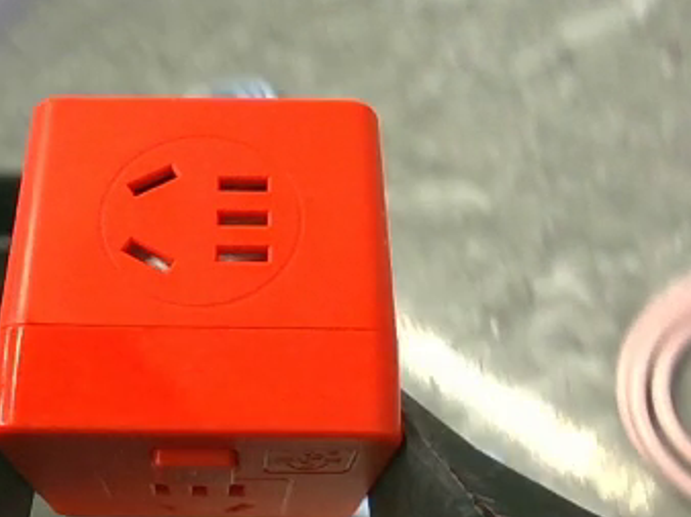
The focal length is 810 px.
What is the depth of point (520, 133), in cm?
41.5
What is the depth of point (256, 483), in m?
0.13
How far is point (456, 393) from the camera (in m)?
0.38
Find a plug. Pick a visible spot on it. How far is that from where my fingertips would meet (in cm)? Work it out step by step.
Where the fingertips would meet: at (199, 398), depth ≈ 14.9 cm
Plug: at (197, 354), depth ≈ 11.4 cm
Forward = object depth − fingertip depth = 11.4 − 14.9 = -3.5 cm
Right of the fingertips ≈ 0.1 cm
Down from the fingertips ≈ -1.1 cm
Straight-line distance = √(forward² + right² + down²) = √((-3.5)² + 0.1² + (-1.1)²) = 3.7 cm
